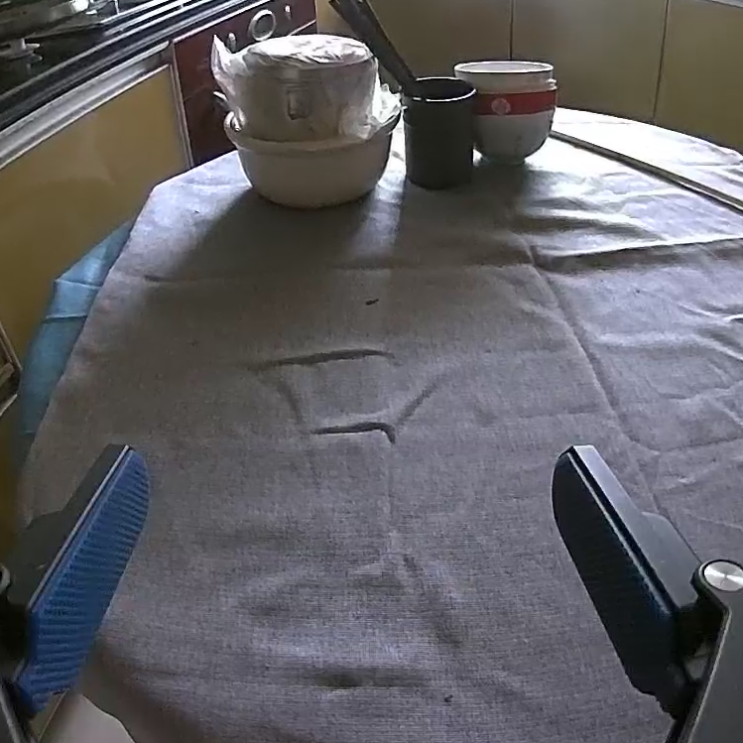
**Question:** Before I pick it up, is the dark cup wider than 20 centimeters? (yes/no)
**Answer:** No

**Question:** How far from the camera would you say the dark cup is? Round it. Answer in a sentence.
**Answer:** The dark cup is at a depth of 60 centimeters.

